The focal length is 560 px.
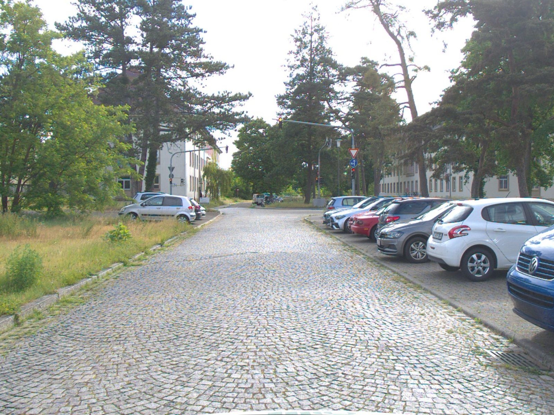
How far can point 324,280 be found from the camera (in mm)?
10210

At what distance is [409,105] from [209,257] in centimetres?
3646

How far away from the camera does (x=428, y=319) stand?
7.05 m

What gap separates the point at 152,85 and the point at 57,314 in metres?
39.0

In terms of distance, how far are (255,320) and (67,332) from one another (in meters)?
2.20

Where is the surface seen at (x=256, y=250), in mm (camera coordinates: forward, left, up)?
(15417, 566, -1134)

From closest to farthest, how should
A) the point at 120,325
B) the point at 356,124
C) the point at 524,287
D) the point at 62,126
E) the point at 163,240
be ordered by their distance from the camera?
the point at 524,287 → the point at 120,325 → the point at 163,240 → the point at 62,126 → the point at 356,124

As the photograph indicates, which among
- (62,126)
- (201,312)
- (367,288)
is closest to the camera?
(201,312)

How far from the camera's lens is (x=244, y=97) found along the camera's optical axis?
48.4 metres

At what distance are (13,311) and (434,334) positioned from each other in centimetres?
526

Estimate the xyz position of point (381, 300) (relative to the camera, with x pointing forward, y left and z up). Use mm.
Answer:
(8301, -1548, -1315)

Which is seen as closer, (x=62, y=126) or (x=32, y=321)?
(x=32, y=321)

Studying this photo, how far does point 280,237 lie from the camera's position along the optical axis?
20.0m

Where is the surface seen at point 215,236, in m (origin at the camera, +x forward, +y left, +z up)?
(21.04, 2.33, -1.05)

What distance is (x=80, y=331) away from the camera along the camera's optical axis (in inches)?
255

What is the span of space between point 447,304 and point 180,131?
41700 mm

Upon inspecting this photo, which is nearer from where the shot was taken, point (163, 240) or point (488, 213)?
point (488, 213)

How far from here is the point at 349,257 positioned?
46.9 ft

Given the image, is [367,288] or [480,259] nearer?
[367,288]

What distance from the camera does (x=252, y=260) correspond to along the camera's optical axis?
42.7 ft

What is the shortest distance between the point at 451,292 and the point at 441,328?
2.78m

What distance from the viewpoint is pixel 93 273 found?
10785 mm

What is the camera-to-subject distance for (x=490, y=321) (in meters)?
7.21
